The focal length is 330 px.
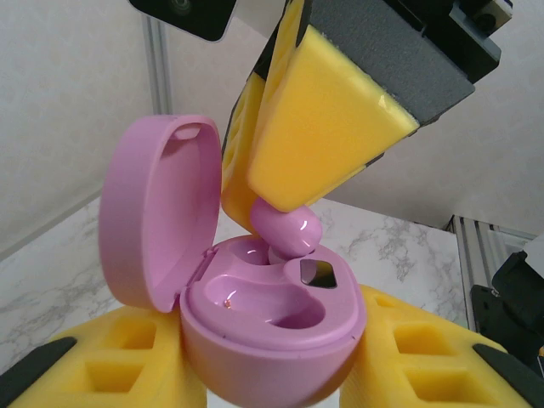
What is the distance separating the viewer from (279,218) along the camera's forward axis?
0.084m

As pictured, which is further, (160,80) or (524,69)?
(160,80)

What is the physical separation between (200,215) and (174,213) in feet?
0.051

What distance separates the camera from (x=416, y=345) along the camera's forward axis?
6.6 centimetres

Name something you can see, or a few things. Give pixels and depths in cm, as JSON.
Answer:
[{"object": "purple earbud", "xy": [287, 229], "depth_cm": 8.4}, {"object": "purple charging case", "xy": [272, 331], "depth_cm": 5.6}]

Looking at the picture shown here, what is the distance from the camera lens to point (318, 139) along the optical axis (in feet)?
0.250

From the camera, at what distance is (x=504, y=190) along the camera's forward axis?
658 millimetres

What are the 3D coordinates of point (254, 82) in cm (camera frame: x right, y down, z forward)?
(-0.6, -4.5, 12.2)

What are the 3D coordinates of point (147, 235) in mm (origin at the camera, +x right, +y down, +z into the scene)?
(-19, 5, 51)

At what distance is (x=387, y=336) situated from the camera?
61mm

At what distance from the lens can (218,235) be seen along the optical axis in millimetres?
610

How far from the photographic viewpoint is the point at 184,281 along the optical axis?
7.4 cm

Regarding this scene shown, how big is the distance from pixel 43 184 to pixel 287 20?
648 millimetres

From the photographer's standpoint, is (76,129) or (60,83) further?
(76,129)

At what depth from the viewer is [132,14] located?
0.676m

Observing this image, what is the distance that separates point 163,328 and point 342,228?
61.5cm

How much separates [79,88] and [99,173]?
7.24 inches

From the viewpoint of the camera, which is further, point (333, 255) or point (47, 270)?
point (47, 270)
